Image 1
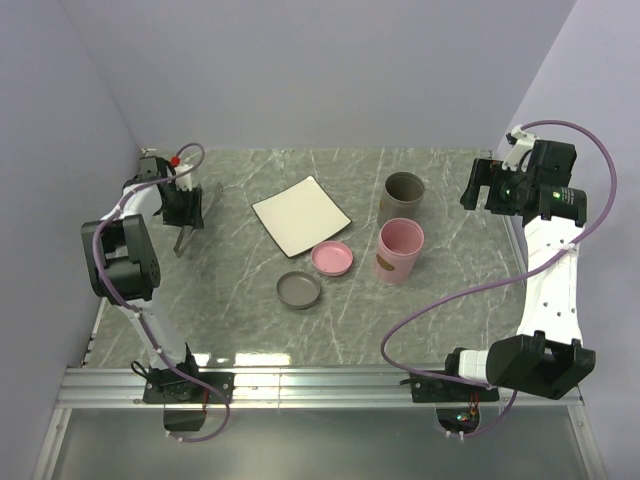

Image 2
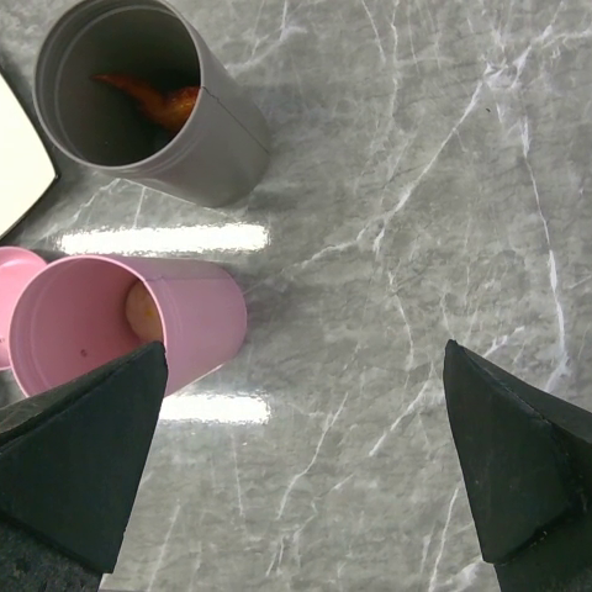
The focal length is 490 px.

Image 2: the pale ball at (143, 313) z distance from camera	41.3 centimetres
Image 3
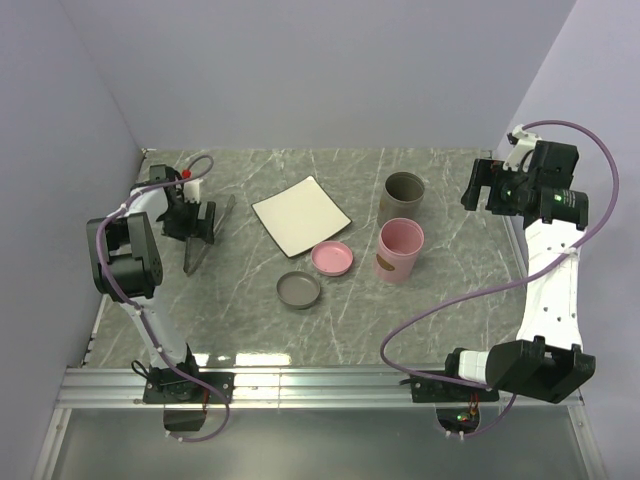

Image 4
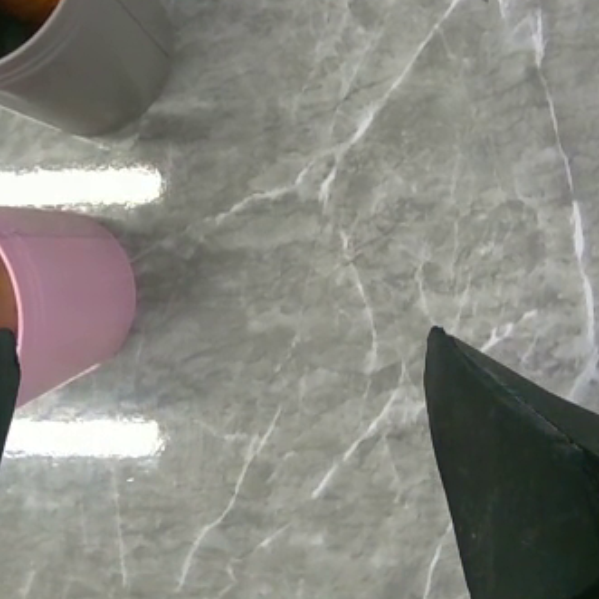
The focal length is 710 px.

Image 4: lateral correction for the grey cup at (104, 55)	left
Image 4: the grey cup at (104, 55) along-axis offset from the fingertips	20.3 centimetres
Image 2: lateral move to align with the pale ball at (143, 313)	left by 14.5 centimetres
